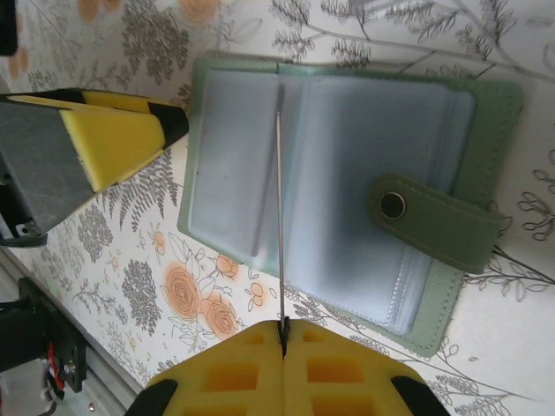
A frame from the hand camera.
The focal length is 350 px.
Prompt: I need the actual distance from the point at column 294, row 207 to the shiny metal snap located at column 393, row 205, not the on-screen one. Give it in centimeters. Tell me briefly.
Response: Roughly 5.3 centimeters in a straight line.

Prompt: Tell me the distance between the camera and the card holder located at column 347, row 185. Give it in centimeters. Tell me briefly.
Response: Approximately 15.1 centimeters.

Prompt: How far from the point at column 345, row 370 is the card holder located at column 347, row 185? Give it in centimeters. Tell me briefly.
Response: My estimate is 9.2 centimeters.

